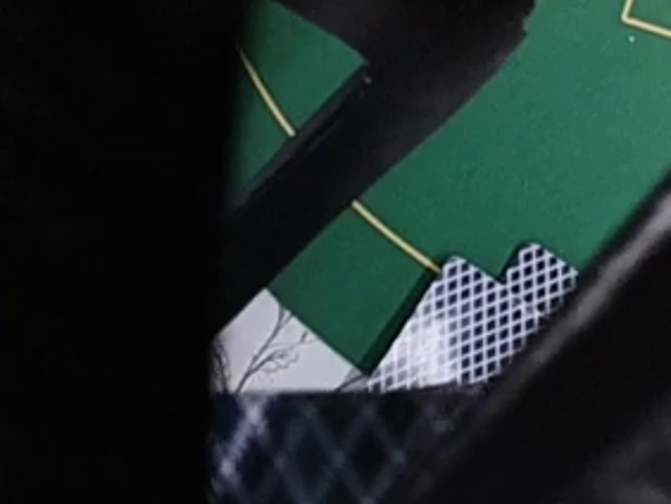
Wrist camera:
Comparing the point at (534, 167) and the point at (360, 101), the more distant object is the point at (534, 167).
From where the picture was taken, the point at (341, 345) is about two hundred thirty-three millimetres away.
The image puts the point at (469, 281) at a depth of two hundred twenty-one millimetres.
